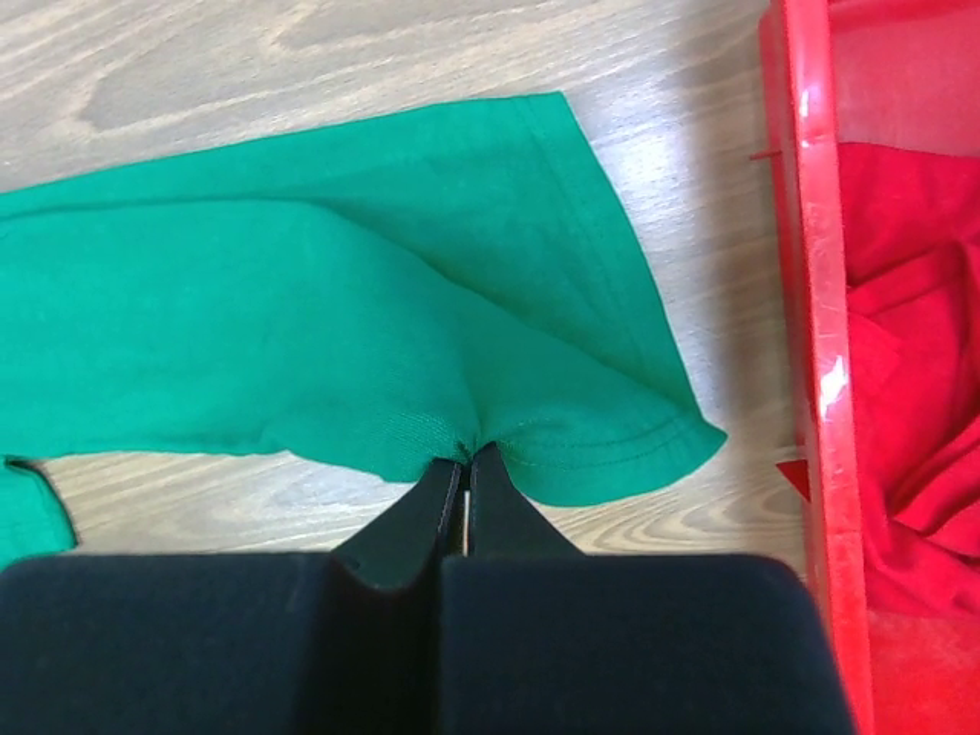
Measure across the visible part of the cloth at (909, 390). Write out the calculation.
True span ≈ 19.8 cm
Opposite edges: (909, 152), (909, 613)
Span in pixels = 613 - 152 = 461 px
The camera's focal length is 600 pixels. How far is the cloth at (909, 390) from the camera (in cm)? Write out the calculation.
Depth = focal length * true span / span in pixels = 600 * 19.8 / 461 = 25.8 cm
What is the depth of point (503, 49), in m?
0.266
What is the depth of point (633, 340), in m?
0.278
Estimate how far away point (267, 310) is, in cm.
29.1
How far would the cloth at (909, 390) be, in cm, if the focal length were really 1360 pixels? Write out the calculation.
Depth = focal length * true span / span in pixels = 1360 * 19.8 / 461 = 58.4 cm
